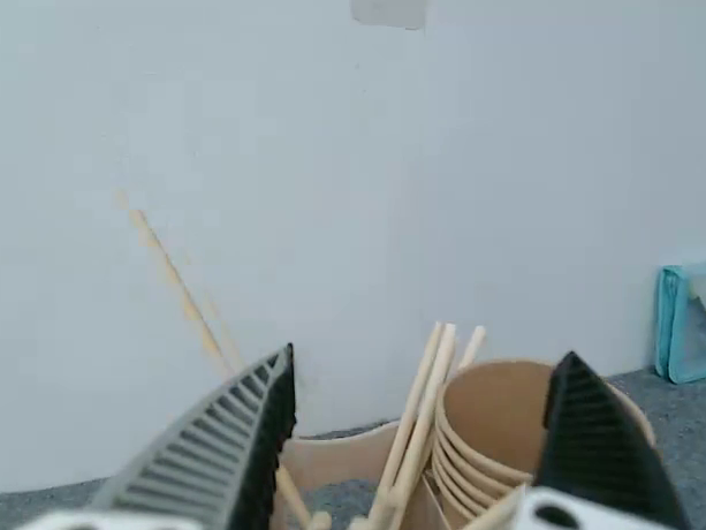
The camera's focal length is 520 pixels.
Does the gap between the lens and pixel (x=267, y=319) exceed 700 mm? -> No
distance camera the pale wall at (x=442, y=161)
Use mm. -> Around 401 mm.
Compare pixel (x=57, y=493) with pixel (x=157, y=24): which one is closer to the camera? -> Pixel (x=157, y=24) is closest.
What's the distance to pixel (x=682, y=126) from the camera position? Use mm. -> 432 mm.
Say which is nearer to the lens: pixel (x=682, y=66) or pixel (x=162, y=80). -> Pixel (x=162, y=80) is the nearer one.
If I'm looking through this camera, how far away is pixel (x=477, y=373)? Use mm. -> It's 207 mm away.
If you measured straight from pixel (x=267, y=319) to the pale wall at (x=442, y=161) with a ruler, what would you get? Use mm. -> Around 184 mm, point to point.
